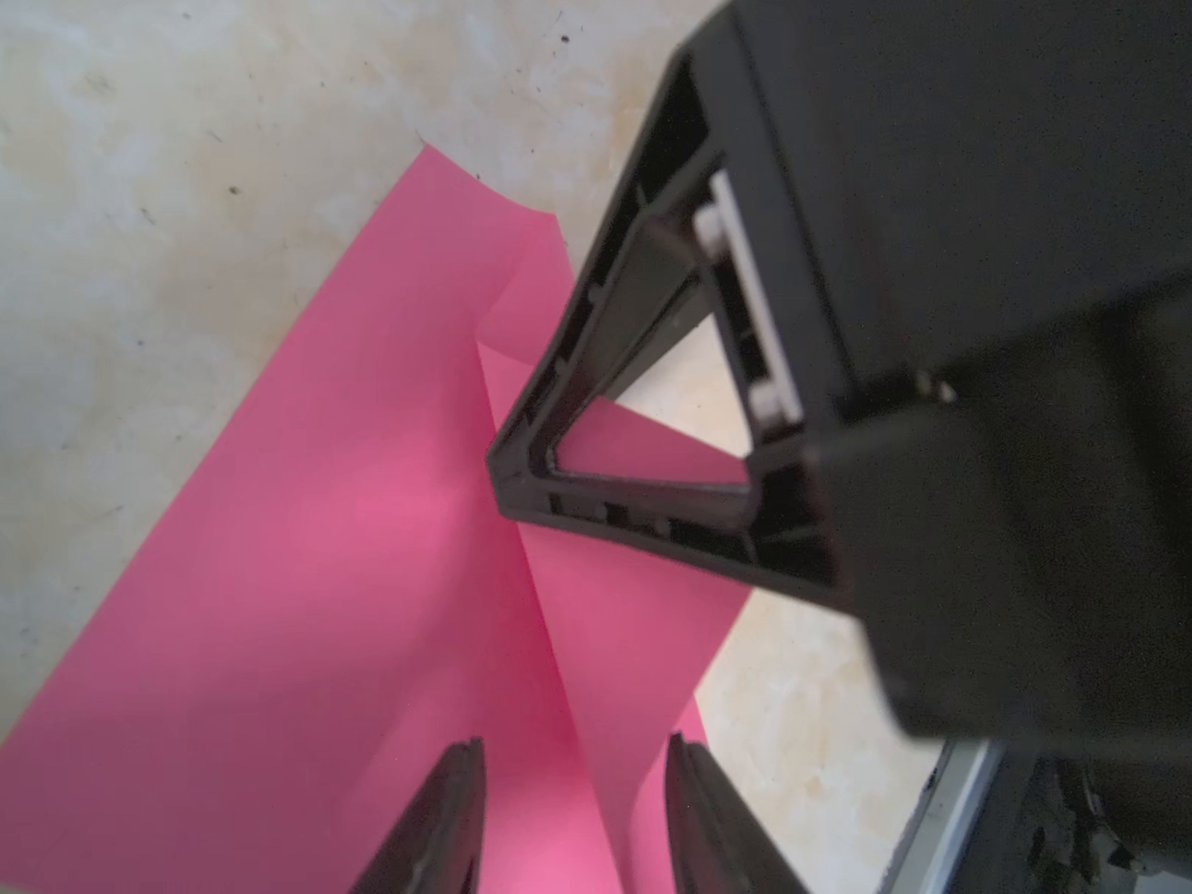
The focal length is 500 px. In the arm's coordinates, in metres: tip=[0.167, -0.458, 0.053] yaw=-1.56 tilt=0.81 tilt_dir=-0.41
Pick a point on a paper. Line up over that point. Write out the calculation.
Paper: at (333, 622)
Spot straight below the gripper: (500, 712)
Error right in the picture ≈ -0.042 m
Error up in the picture ≈ 0.021 m
Picture right, in the arm's axes = (cos(yaw), sin(yaw)) = (cos(-1.56), sin(-1.56)) = (0.011, -1.000)
Picture up, in the arm's axes = (-sin(yaw), cos(yaw)) = (1.000, 0.011)
Move = error right × picture right + error up × picture up = -0.042 × (0.011, -1.000) + 0.021 × (1.000, 0.011) = (0.021, 0.042) m
Target = tip + move = (0.167, -0.458) + (0.021, 0.042) = (0.188, -0.416) m
Distance to move = √(0.021² + 0.042²) = 0.047 m
Already lined up (within 0.02 m)? 0.047 ≥ 0.02, so no
